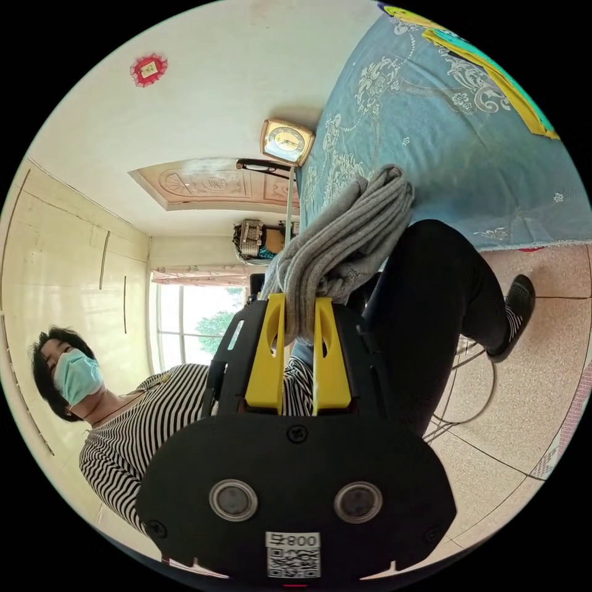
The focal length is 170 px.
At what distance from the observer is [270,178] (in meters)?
1.398

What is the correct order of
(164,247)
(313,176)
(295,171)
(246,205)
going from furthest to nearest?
(164,247), (246,205), (295,171), (313,176)

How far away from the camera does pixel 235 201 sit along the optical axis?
6.044 ft

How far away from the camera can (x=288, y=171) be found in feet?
3.834

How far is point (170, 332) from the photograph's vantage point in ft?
9.327

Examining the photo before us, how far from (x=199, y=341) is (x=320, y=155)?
134.99 inches

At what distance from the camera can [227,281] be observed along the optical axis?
2.739 metres

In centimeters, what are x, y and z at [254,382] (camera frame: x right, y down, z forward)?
(-1.8, 3.4, 6.5)

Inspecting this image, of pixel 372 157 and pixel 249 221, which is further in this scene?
pixel 249 221

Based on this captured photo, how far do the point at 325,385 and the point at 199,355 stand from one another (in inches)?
145.17

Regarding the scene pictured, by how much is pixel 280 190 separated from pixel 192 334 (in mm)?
2917

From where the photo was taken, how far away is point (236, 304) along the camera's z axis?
300.1cm

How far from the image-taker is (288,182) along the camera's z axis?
1468mm

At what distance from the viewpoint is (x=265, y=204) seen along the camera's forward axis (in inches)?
76.07

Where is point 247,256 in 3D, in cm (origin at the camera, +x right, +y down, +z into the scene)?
(-73.2, -62.9, 236.1)

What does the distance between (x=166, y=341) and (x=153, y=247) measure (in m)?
1.869

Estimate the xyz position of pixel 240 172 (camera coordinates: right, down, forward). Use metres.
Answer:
(-0.538, -1.175, 1.280)

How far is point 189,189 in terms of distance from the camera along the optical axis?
1.430m

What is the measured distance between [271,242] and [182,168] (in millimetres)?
1478

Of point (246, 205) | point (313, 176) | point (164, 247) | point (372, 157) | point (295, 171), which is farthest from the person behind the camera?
point (164, 247)

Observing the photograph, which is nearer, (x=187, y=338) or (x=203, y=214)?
(x=203, y=214)

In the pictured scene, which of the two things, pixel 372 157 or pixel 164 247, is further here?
pixel 164 247

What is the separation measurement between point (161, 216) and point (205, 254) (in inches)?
39.56
